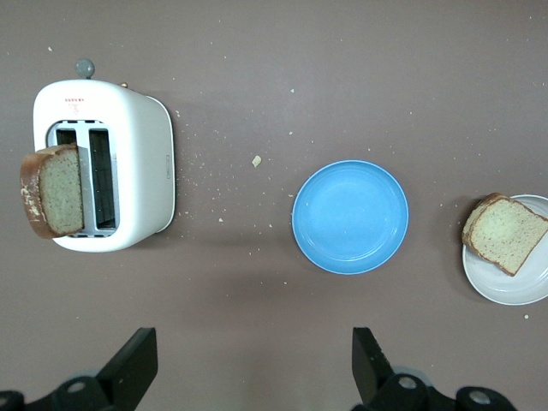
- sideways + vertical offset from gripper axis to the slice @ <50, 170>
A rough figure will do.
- Aligning the claw with the slice @ <50, 170> in the tool frame takes 243 mm to the left and 87 mm up.
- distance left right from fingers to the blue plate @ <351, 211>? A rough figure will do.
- My estimate is 140 mm to the right.
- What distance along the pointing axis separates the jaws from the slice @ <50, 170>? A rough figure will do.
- Still 210 mm.
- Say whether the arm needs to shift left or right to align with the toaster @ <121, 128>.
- Left.
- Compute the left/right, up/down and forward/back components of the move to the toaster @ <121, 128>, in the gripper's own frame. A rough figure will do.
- Go 184 mm to the left, 140 mm up and 259 mm forward.
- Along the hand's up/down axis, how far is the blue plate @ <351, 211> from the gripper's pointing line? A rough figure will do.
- A correction of 21 mm up.
